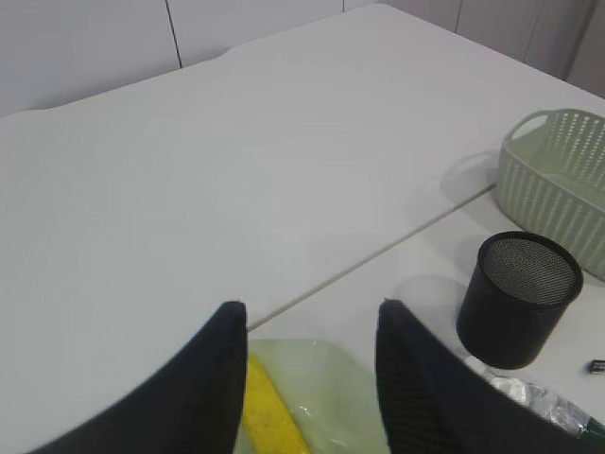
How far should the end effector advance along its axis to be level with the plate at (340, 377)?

0.216m

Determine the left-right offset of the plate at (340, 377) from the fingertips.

0.028m to the right

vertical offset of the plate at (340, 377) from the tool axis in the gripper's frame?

0.199m down

